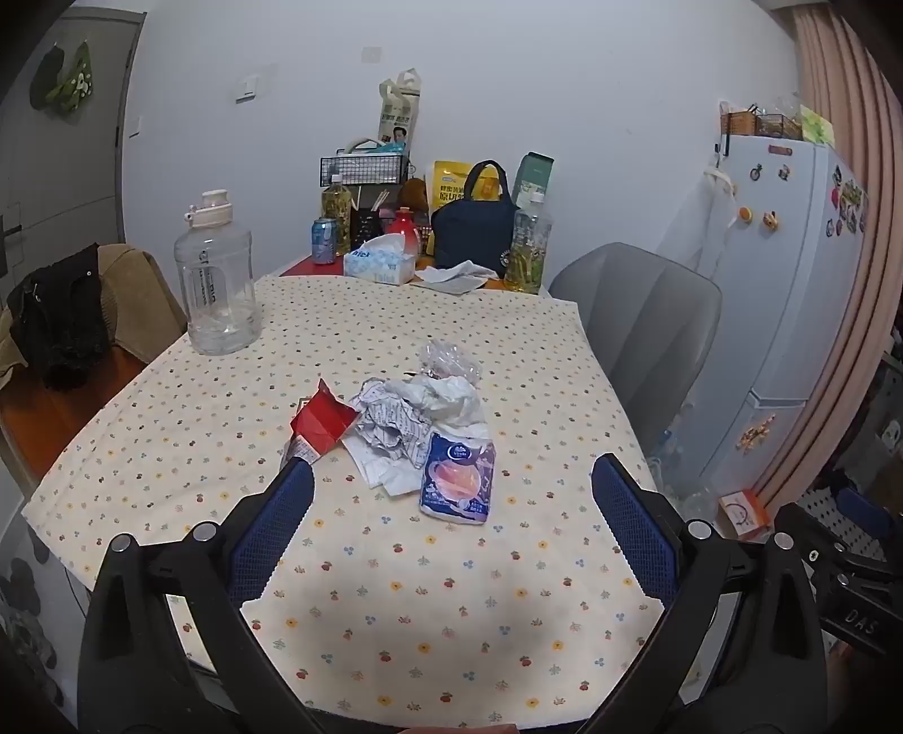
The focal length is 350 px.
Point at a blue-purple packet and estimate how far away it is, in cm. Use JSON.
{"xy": [456, 488], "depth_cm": 25.8}
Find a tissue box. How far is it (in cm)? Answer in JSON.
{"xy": [381, 266], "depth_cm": 69.3}
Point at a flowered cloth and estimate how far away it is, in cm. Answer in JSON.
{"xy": [390, 615], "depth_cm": 18.3}
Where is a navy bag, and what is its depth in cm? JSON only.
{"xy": [468, 230], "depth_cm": 79.0}
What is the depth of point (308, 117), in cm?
90.6
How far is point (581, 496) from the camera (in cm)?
29.1
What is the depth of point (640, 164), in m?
0.955
